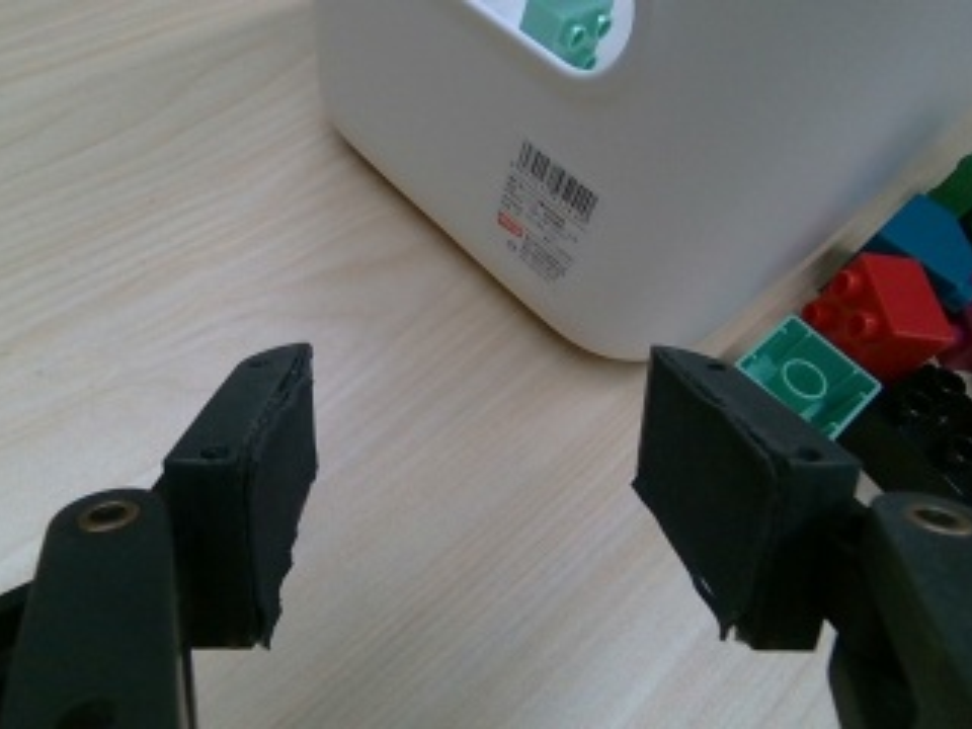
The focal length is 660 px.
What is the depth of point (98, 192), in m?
0.22
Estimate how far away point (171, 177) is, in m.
0.23
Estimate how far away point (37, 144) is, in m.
0.23
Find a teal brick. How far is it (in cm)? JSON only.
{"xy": [803, 372], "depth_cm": 19.0}
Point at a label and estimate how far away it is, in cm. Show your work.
Position in the image: (548, 201)
Endpoints: (506, 190), (582, 241)
Size in the image = sqrt((582 - 506)^2 + (241 - 190)^2) = 92 px
Physical size: about 2.5 cm
Distance from the camera = focal length * physical size / size in the image = 660 * 2.5 / 92 = 17.9 cm
